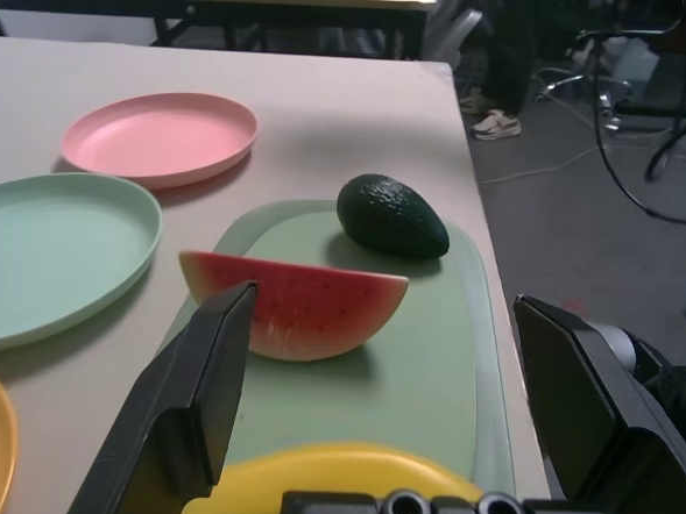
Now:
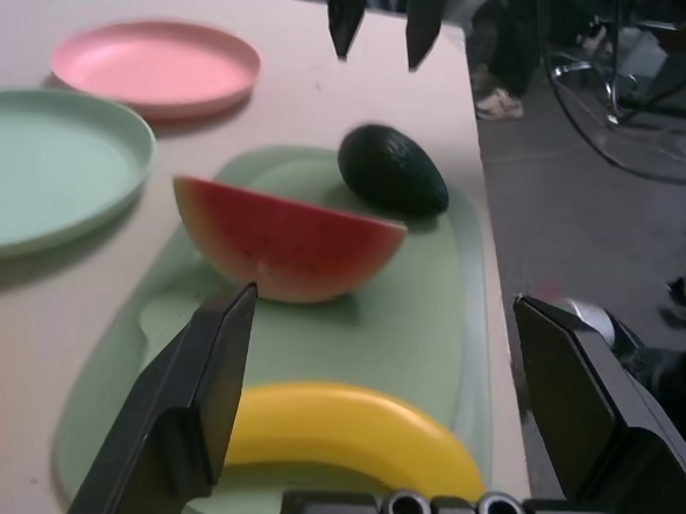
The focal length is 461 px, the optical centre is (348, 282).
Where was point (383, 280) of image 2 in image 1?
[392, 328]
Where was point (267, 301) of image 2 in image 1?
[277, 362]
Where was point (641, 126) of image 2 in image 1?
[641, 129]
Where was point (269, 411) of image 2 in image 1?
[287, 479]
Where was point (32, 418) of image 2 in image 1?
[58, 503]
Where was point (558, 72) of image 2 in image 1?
[551, 86]
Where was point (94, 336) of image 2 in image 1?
[115, 413]
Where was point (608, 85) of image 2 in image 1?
[602, 94]
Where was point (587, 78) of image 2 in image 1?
[581, 89]
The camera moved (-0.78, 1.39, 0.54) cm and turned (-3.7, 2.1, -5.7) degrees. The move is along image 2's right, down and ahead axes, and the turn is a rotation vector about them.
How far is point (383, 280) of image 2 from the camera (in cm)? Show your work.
Match in image 1: (392, 328)
Lens distortion: small
With the camera's turn undone = (392, 328) rotated by (3.7, -2.1, 5.7) degrees = (372, 301)
Disparity in y = 301 - 280 = 21 px
Pixels from centre = 301 - 282 = 19 px
Depth = (focal length × move down - pixels from centre × move ahead) / disparity = (461 × 1.39 - 19 × 0.54) / 21 = (640.79 - 10.26) / 21 = 630.53 / 21 = 30.0 cm
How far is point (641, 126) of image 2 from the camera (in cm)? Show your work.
Match in image 1: (641, 129)
Lens distortion: small
With the camera's turn undone = (641, 129) rotated by (3.7, -2.1, 5.7) degrees = (639, 129)
Disparity in y = 129 - 126 = 3 px, too small to triangulate
Depth ≈ 235.9 cm
